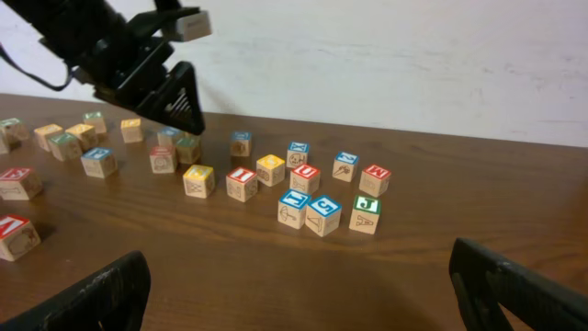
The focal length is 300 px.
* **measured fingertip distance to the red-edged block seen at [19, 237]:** 33.5 centimetres
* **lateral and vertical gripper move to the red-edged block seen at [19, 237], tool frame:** left by 26.9 centimetres, down by 11.6 centimetres
